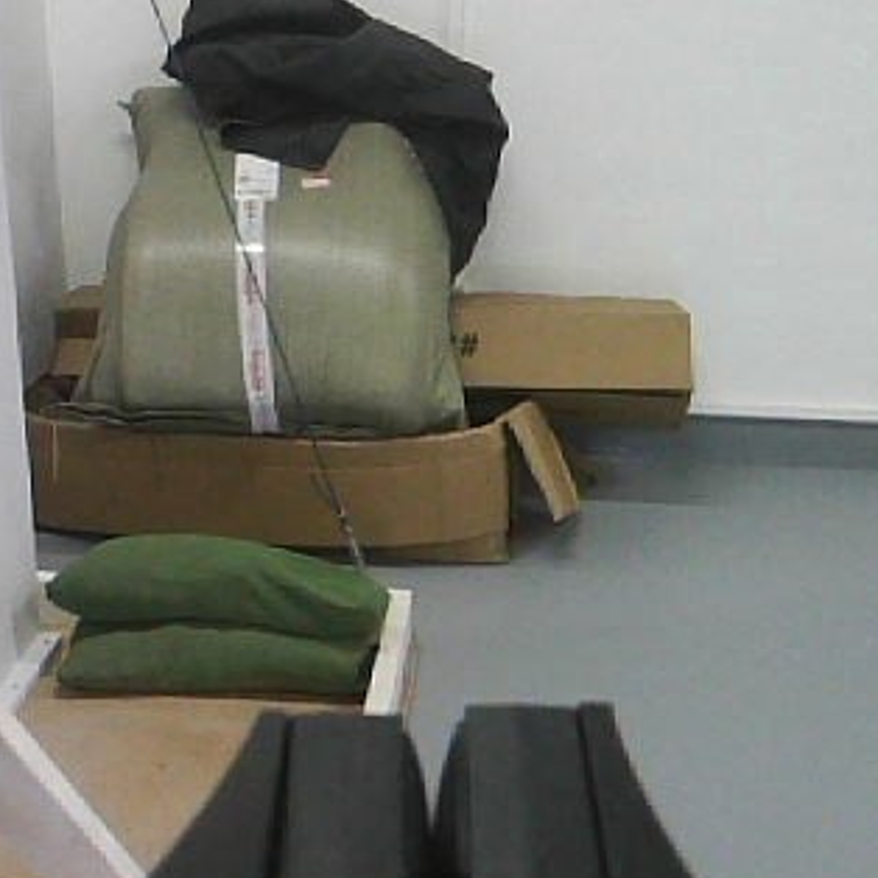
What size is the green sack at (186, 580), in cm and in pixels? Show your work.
Physical size: about 45.3 cm
Endpoints: (61, 571), (387, 596)
Size in pixels = sqrt((387 - 61)^2 + (596 - 571)^2) = 327 px
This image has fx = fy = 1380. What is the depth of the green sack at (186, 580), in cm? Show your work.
Depth = focal length * physical size / size in pixels = 1380 * 45.3 / 327 = 191.2 cm
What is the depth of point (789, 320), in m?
2.782
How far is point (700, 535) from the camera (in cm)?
254.4
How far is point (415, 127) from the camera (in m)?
2.460
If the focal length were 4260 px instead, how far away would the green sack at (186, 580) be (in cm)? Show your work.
Depth = focal length * physical size / size in pixels = 4260 * 45.3 / 327 = 590.1 cm
